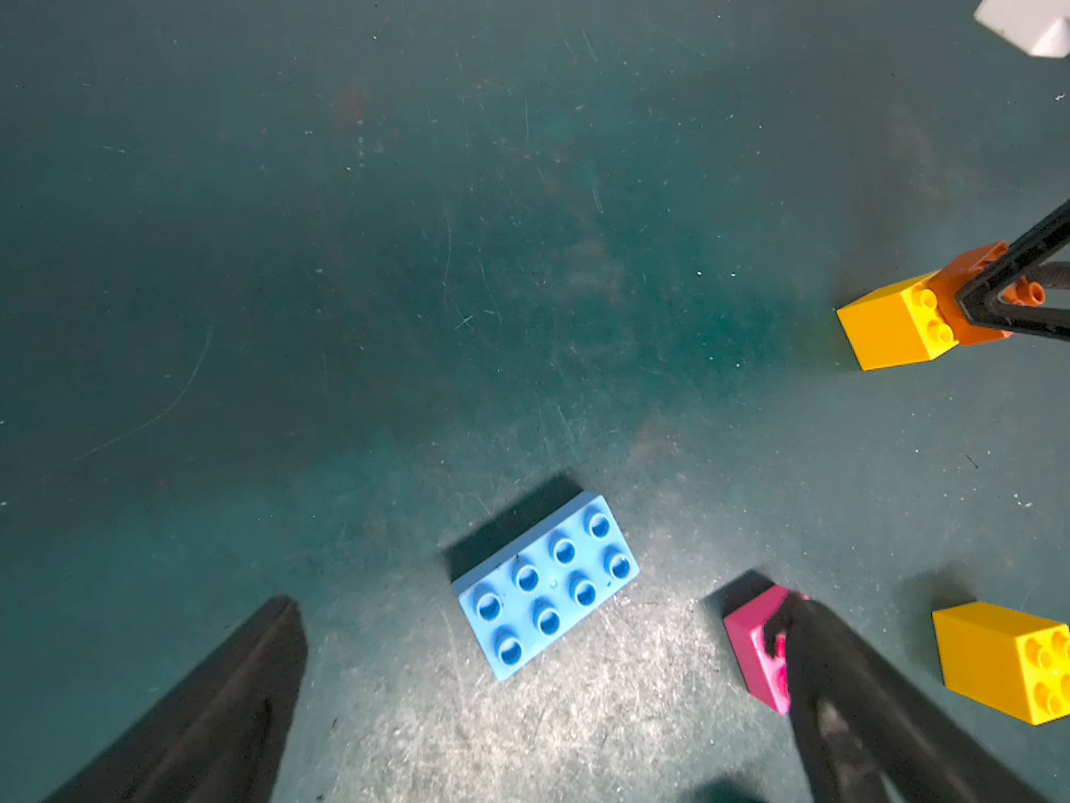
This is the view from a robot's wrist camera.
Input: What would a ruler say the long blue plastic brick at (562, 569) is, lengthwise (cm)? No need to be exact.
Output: 6 cm
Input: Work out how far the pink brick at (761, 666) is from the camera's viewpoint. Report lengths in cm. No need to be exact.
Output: 21 cm
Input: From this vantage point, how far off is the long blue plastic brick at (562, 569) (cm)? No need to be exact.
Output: 19 cm
